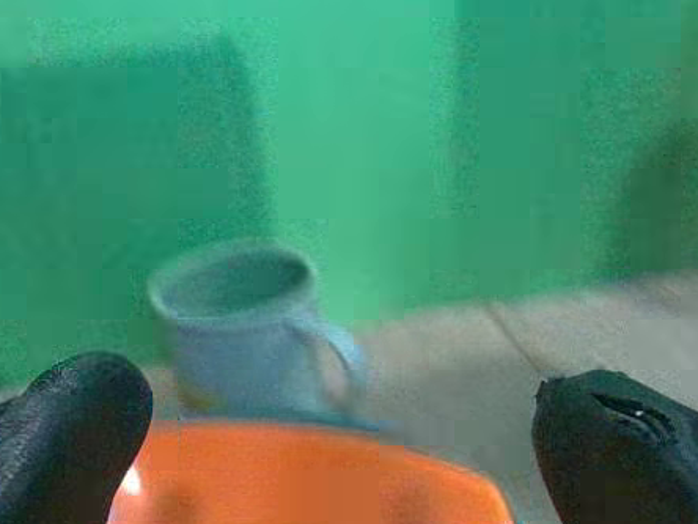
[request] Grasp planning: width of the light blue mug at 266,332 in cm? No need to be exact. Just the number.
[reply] 7
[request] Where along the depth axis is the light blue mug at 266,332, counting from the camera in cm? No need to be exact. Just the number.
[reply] 29
